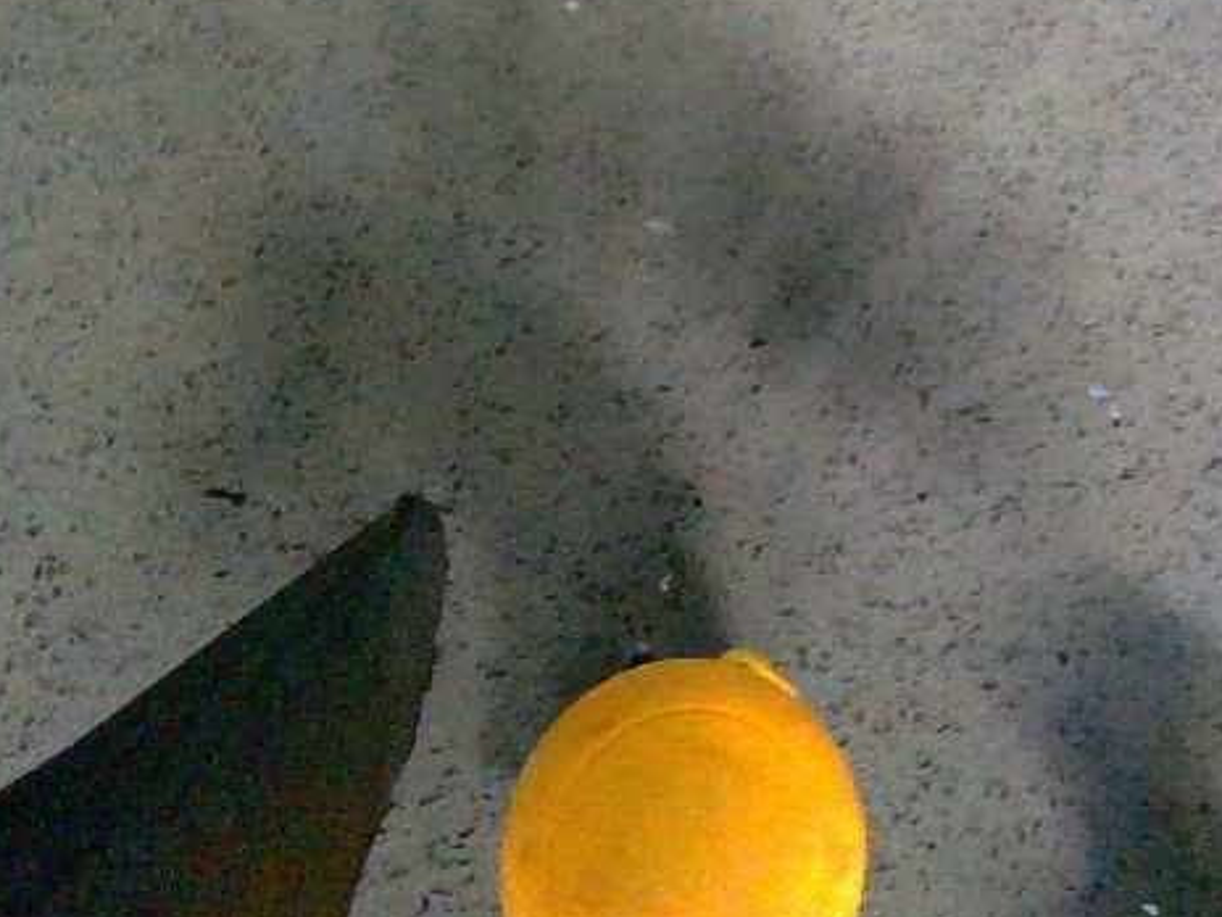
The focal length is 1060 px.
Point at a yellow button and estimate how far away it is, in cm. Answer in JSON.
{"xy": [686, 797], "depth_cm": 10.0}
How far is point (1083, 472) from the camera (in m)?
0.206
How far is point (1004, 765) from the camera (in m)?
0.180
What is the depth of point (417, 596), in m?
0.092
